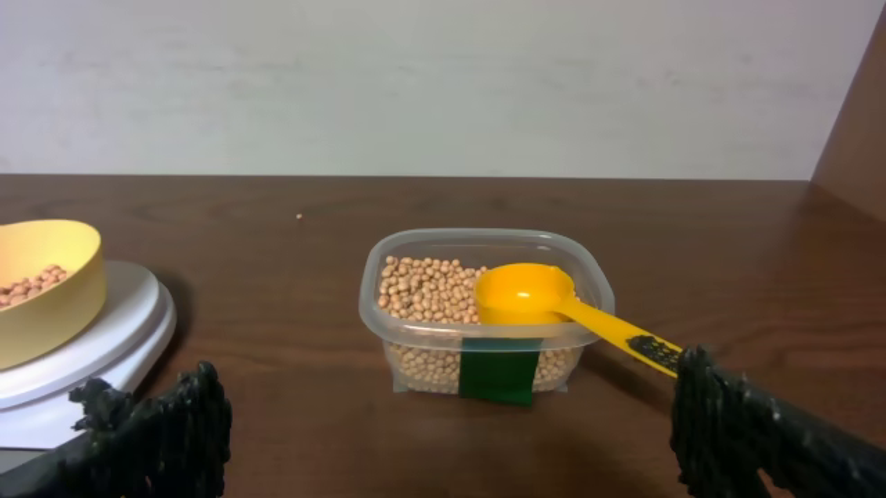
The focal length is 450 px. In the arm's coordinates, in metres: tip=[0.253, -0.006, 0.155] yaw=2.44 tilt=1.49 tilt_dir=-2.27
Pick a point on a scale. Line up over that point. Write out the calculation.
Scale: at (115, 350)
Where the gripper would land: below the picture
Offset right in the picture ~ -0.205 m
Offset up in the picture ~ 0.147 m
Picture right, in the arm's axes = (cos(yaw), sin(yaw)) = (cos(2.44), sin(2.44)) = (-0.764, 0.645)
Picture up, in the arm's axes = (-sin(yaw), cos(yaw)) = (-0.645, -0.764)
Move = offset right * picture right + offset up * picture up = -0.205 * (-0.764, 0.645) + 0.147 * (-0.645, -0.764) = (0.062, -0.245) m
Target = tip + move = (0.253, -0.006) + (0.062, -0.245) = (0.315, -0.251) m
Length of the move = sqrt(0.062**2 + (-0.245)**2) = 0.253 m
Already lined up (within 0.02 m)? 0.253 >= 0.02, so no
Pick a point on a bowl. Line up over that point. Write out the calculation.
Bowl: at (44, 320)
Where the gripper would land: below the picture
Offset right in the picture ~ -0.230 m
Offset up in the picture ~ 0.137 m
Picture right, in the arm's axes = (cos(yaw), sin(yaw)) = (cos(2.44), sin(2.44)) = (-0.764, 0.645)
Picture up, in the arm's axes = (-sin(yaw), cos(yaw)) = (-0.645, -0.764)
Move = offset right * picture right + offset up * picture up = -0.230 * (-0.764, 0.645) + 0.137 * (-0.645, -0.764) = (0.087, -0.253) m
Target = tip + move = (0.253, -0.006) + (0.087, -0.253) = (0.340, -0.259) m
Length of the move = sqrt(0.087**2 + (-0.253)**2) = 0.268 m
Already lined up (within 0.02 m)? 0.268 >= 0.02, so no
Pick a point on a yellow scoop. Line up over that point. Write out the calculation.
Yellow scoop: at (523, 289)
Where the gripper would land: below the picture
Offset right in the picture ~ 0.056 m
Offset up in the picture ~ 0.182 m
Picture right, in the arm's axes = (cos(yaw), sin(yaw)) = (cos(2.44), sin(2.44)) = (-0.764, 0.645)
Picture up, in the arm's axes = (-sin(yaw), cos(yaw)) = (-0.645, -0.764)
Move = offset right * picture right + offset up * picture up = 0.056 * (-0.764, 0.645) + 0.182 * (-0.645, -0.764) = (-0.160, -0.103) m
Target = tip + move = (0.253, -0.006) + (-0.160, -0.103) = (0.093, -0.109) m
Length of the move = sqrt((-0.160)**2 + (-0.103)**2) = 0.190 m
Already lined up (within 0.02 m)? 0.190 >= 0.02, so no
